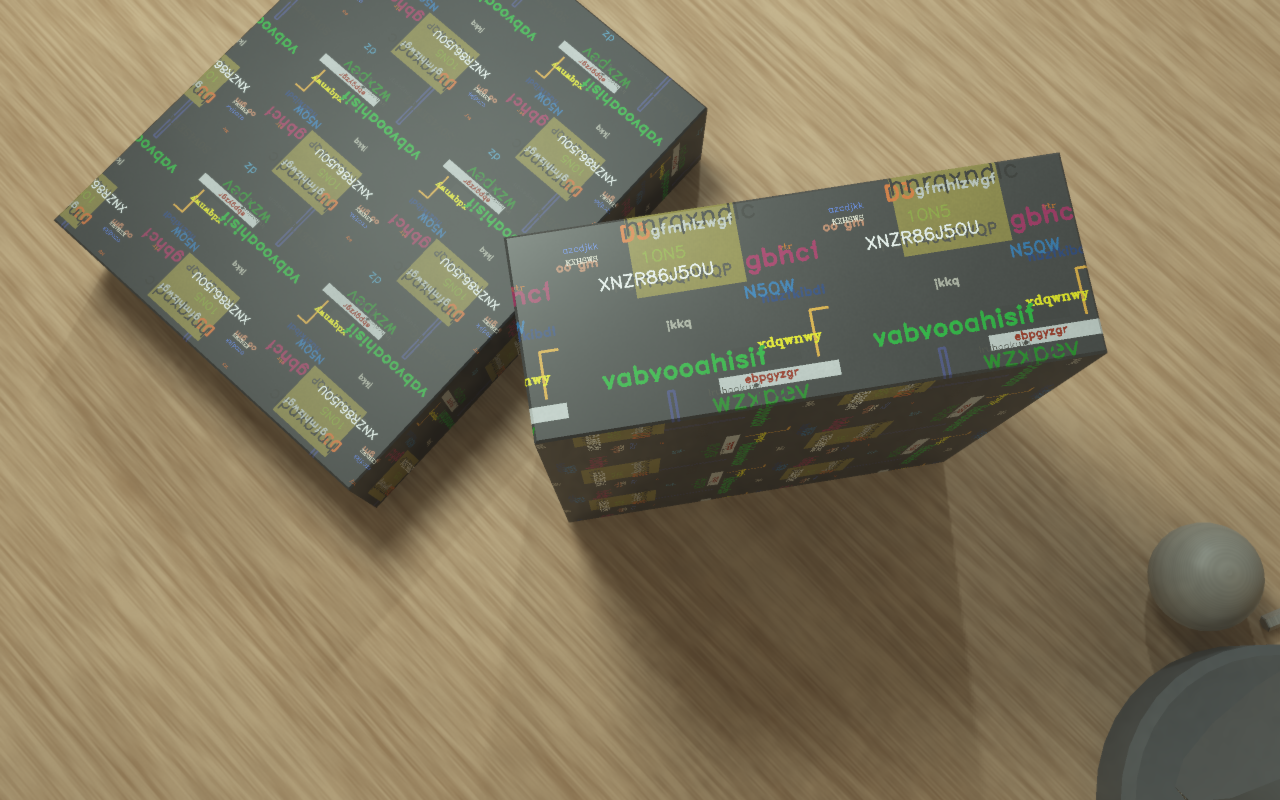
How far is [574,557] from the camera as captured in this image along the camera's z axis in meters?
0.543

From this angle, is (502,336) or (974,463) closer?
(502,336)

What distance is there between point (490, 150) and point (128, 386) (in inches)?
7.34

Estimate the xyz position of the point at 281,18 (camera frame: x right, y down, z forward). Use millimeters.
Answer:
(-145, -154, 531)

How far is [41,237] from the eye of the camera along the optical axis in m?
0.570

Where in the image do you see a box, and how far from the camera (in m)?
(798, 333), 0.361 m

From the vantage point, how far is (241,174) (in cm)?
51.7

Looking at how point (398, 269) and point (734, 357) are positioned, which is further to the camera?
point (398, 269)

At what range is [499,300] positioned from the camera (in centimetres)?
50.8

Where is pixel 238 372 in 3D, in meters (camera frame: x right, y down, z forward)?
(-0.153, -0.010, 0.501)

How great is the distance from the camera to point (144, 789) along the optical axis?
524 millimetres

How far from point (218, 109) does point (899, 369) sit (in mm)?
308

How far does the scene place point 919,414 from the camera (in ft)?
1.358

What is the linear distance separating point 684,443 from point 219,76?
0.870 feet

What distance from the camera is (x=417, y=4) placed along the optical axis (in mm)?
532

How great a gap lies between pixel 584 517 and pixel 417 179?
15.1 cm

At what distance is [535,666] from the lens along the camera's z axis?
21.04 inches
